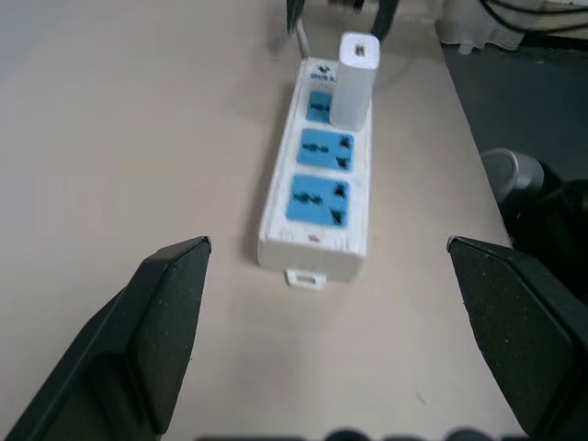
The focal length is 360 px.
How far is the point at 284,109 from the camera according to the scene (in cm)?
29.0

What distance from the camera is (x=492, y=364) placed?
81 mm

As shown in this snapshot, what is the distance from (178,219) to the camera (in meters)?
0.224

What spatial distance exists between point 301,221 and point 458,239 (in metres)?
0.105

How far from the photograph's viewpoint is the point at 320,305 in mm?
202

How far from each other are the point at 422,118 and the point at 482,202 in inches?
3.55

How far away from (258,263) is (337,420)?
3.62 inches

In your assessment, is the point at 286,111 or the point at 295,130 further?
the point at 286,111

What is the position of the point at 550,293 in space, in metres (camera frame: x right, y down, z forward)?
(0.048, 0.013, 0.068)

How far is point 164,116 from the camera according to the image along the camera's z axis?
0.274 metres

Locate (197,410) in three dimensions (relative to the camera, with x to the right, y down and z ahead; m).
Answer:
(-0.046, 0.087, 0.166)

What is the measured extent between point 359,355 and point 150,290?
14.5 cm

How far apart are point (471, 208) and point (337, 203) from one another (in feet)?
0.362

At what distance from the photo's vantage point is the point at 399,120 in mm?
296

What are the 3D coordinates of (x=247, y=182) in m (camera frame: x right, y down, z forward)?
(-0.032, -0.028, 0.247)

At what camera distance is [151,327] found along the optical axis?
66mm

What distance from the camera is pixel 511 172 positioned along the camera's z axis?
16.15 inches

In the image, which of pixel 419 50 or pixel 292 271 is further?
pixel 419 50

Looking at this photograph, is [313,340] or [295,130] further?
[295,130]

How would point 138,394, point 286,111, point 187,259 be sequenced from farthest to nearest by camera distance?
point 286,111 > point 187,259 > point 138,394

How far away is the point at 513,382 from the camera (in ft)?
0.241

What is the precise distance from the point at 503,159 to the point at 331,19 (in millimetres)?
255

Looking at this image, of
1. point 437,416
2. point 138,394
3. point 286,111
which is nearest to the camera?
point 138,394
